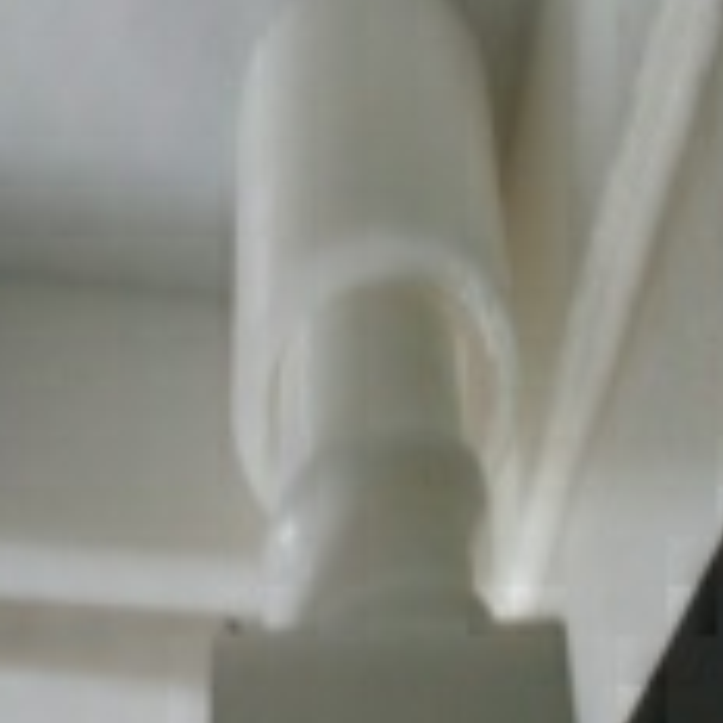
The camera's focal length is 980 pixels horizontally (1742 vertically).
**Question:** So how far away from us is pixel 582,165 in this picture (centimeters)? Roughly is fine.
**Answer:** Pixel 582,165 sits about 11 centimeters away.

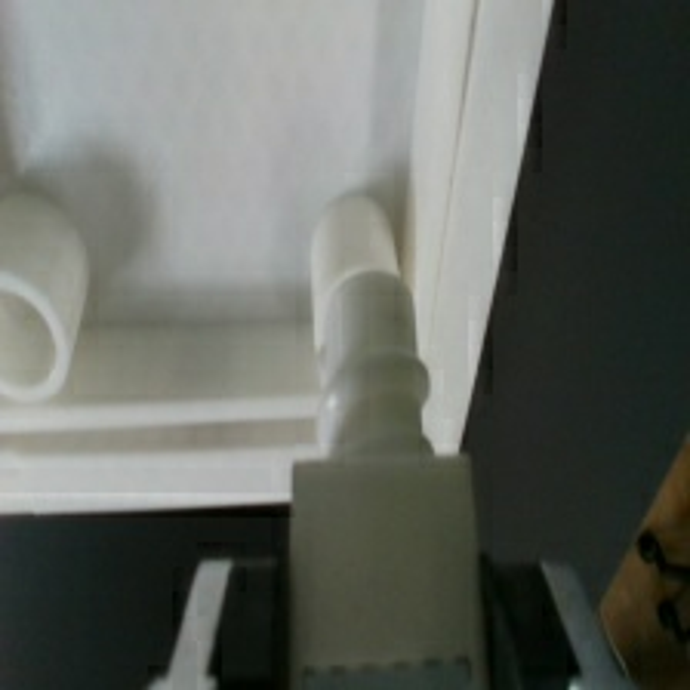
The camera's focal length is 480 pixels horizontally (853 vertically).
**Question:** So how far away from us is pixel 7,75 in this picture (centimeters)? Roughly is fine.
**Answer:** Pixel 7,75 sits about 15 centimeters away.

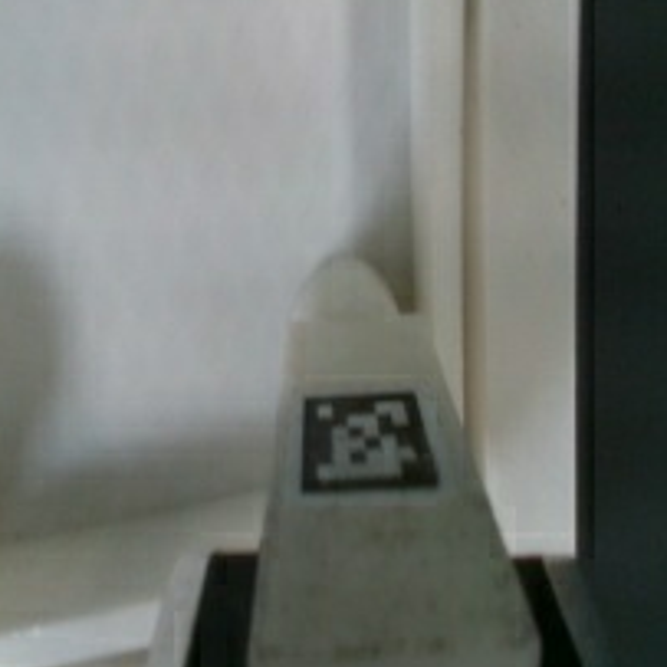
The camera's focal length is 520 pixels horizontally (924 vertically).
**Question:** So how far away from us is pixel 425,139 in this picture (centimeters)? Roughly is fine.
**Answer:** Pixel 425,139 sits about 12 centimeters away.

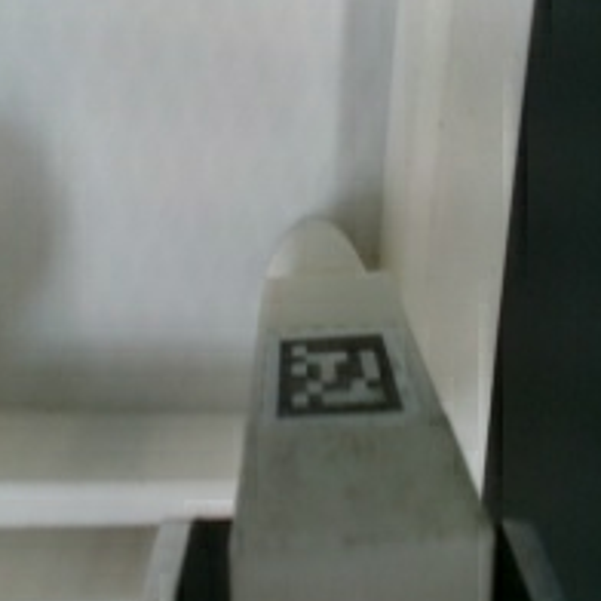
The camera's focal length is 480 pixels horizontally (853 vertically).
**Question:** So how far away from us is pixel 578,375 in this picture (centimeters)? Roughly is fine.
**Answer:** Pixel 578,375 sits about 16 centimeters away.

